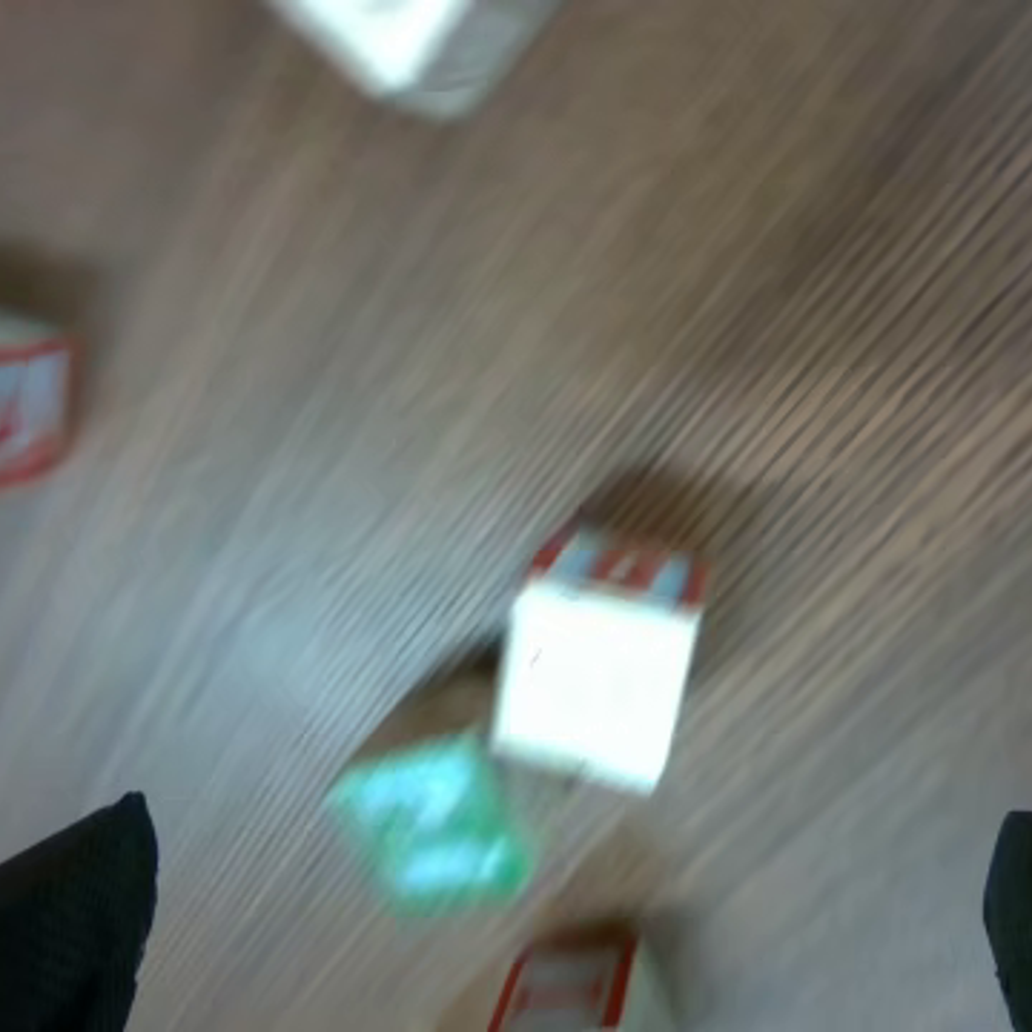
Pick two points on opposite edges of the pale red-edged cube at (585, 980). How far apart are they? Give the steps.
Real span ≈ 3.3 cm
Edges: (505, 980), (660, 980)
Span in pixels = 660 − 505 = 155 px
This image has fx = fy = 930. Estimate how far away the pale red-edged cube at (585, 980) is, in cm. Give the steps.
Depth = focal length × real span ÷ span in pixels = 930 × 3.3 ÷ 155 = 19.8 cm
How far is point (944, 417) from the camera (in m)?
0.16
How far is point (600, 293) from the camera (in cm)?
16.5
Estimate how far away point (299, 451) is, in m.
0.19
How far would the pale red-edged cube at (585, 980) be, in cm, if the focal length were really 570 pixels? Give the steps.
Depth = focal length × real span ÷ span in pixels = 570 × 3.3 ÷ 155 = 12.1 cm
